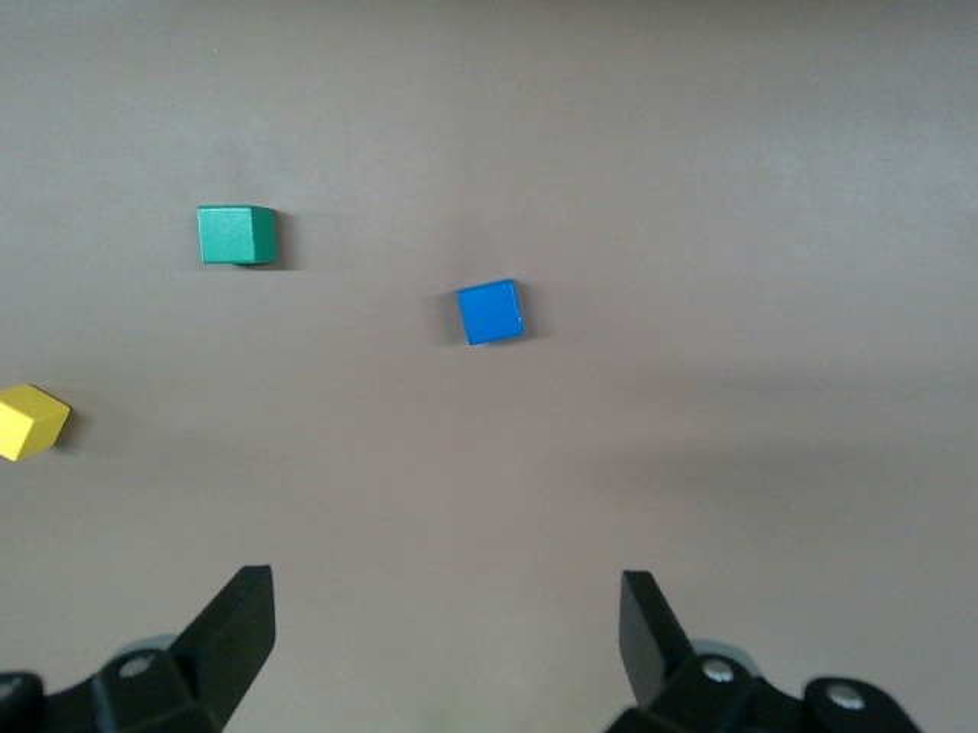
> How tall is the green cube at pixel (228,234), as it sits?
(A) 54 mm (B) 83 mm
A
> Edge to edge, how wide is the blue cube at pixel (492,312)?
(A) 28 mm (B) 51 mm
B
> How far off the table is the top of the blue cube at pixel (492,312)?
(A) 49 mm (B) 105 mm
A
